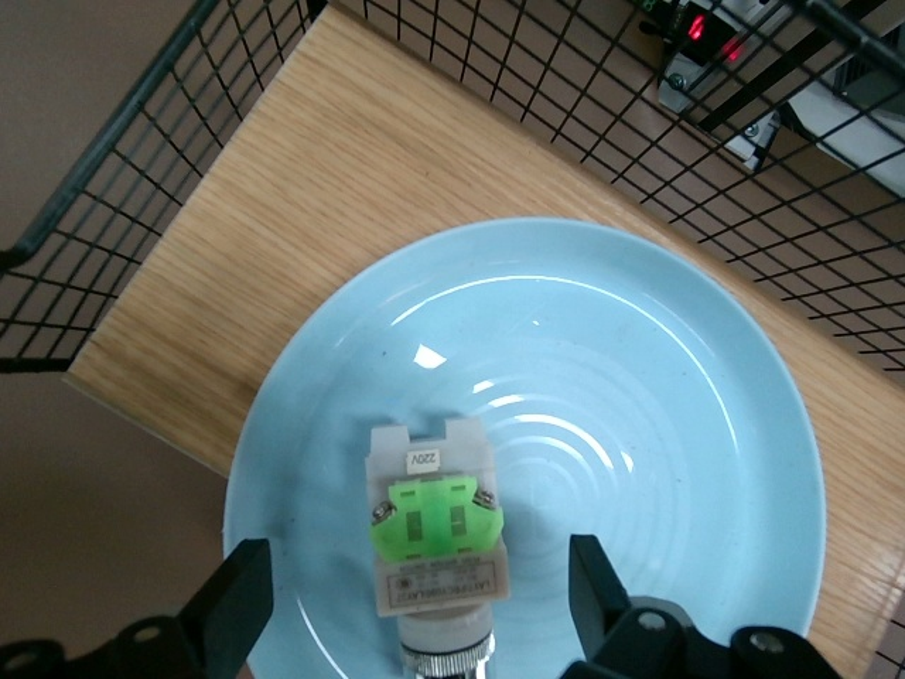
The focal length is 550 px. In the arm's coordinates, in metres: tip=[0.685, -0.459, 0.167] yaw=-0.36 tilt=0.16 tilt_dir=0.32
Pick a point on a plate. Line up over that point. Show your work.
Plate: at (639, 409)
Where the gripper would land: (422, 552)
Offset right in the image ≈ 0.076 m
Offset up in the image ≈ 0.039 m
Image right, in the arm's axes = (cos(yaw), sin(yaw)) = (cos(-0.36), sin(-0.36)) = (0.936, -0.352)
Image up, in the arm's axes = (-sin(yaw), cos(yaw)) = (0.352, 0.936)
Move = offset right * image right + offset up * image up = 0.076 * (0.936, -0.352) + 0.039 * (0.352, 0.936) = (0.085, 0.010) m
Goal = tip + move = (0.685, -0.459) + (0.085, 0.010) = (0.770, -0.449) m
Length of the move = sqrt(0.085^2 + 0.010^2) = 0.086 m
Lined up already (within 0.02 m)? 0.086 >= 0.02, so no
